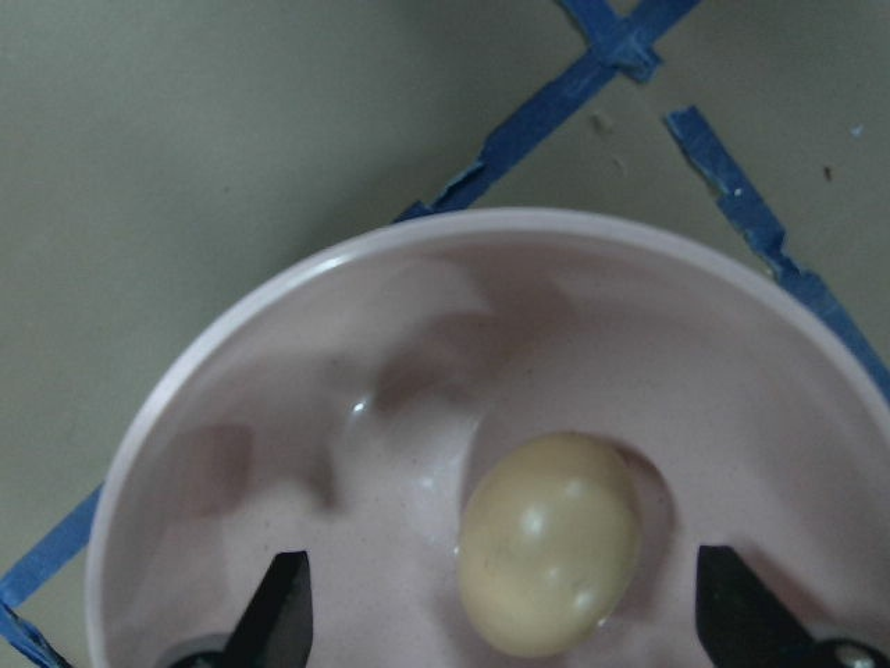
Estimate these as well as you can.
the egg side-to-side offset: 1 centimetre to the right
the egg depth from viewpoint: 15 centimetres
